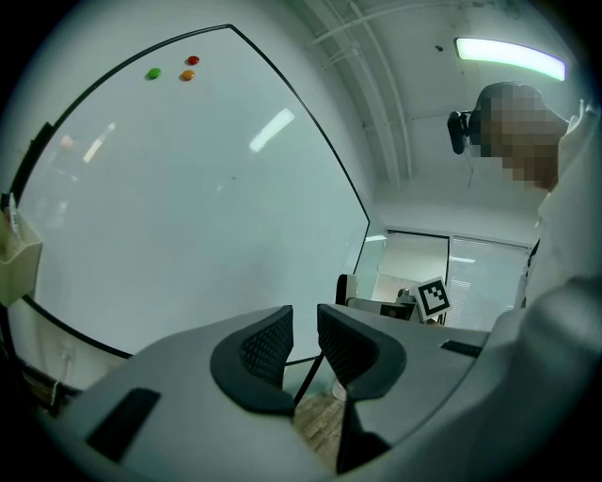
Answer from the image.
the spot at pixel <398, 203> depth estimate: 2.07 m
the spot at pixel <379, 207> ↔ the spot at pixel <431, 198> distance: 0.90 m
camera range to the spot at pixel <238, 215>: 0.31 m
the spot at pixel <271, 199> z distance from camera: 0.37 m
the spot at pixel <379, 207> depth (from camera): 2.22 m
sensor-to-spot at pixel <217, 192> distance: 0.27 m
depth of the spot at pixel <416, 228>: 1.82 m
